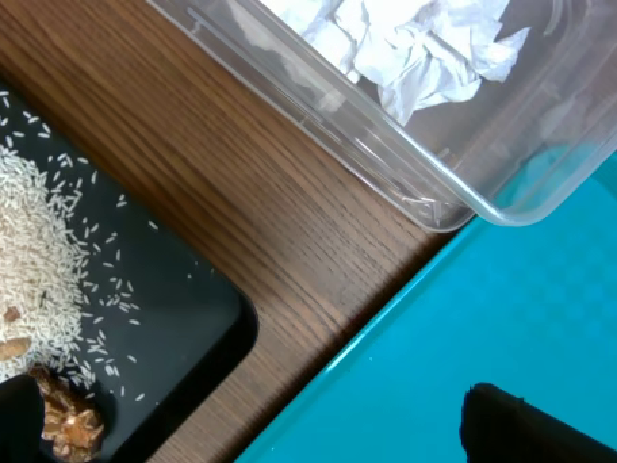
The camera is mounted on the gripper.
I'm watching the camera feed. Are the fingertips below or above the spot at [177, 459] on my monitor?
The fingertips appear above the spot at [177, 459] in the image.

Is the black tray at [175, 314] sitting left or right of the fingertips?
I'd say left.

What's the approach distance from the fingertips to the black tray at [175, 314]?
It's 0.165 m.

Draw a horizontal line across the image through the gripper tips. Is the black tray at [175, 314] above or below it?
In the image, the black tray at [175, 314] is above the gripper tips.

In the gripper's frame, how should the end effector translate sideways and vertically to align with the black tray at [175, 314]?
Go 0.051 m to the left and 0.093 m down.

